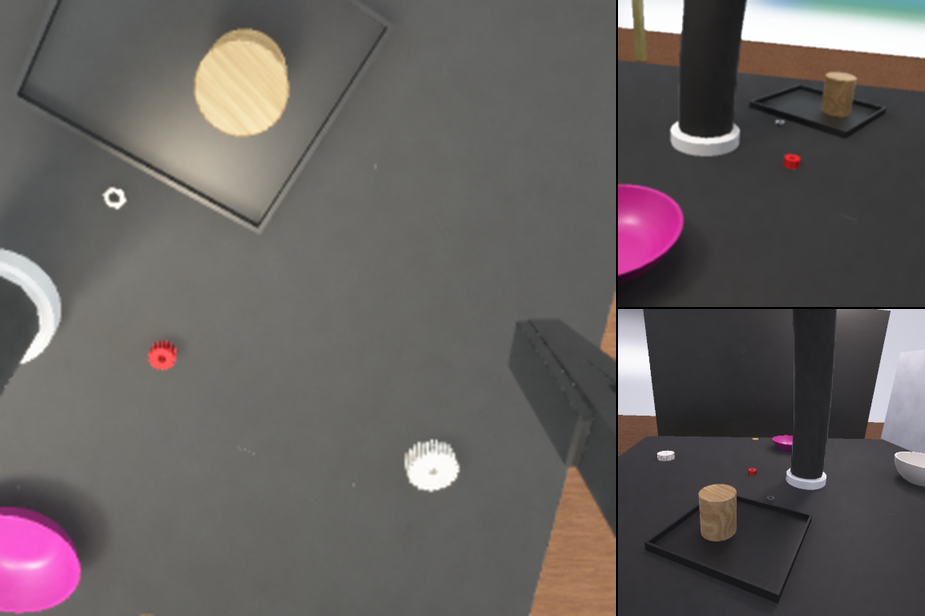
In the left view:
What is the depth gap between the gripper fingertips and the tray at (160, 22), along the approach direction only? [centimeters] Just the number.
32.2
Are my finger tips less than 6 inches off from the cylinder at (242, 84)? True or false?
false
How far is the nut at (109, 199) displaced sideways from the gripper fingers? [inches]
3.8 left
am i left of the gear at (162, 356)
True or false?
false
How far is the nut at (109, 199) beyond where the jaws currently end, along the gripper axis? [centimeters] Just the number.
31.8
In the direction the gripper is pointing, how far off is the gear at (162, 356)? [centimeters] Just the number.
31.5
